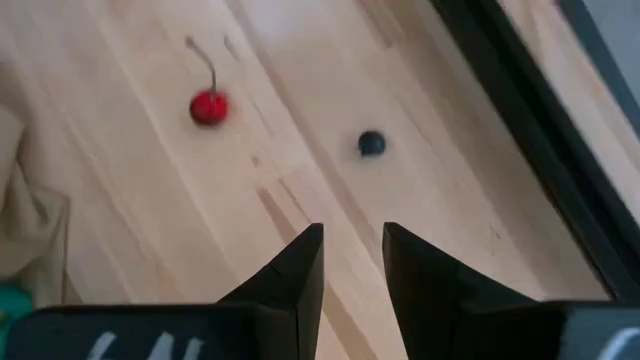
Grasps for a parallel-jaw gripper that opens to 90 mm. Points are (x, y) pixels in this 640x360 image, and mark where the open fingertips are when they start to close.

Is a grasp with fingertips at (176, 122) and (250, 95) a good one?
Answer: No

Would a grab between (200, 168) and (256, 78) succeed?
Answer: No

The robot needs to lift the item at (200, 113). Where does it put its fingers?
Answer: [[189, 90], [231, 133]]

